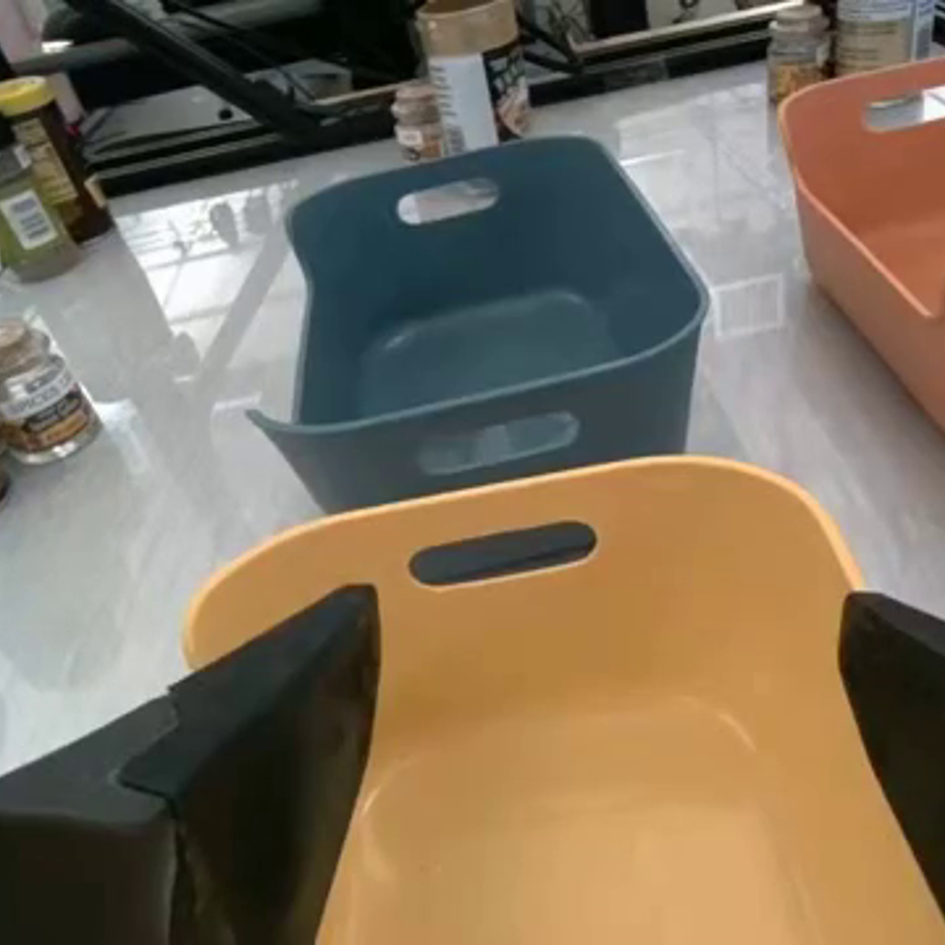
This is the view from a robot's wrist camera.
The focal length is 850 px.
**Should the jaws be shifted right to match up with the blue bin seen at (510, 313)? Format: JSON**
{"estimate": false}

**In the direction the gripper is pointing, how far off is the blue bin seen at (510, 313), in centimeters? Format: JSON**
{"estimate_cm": 33.3}

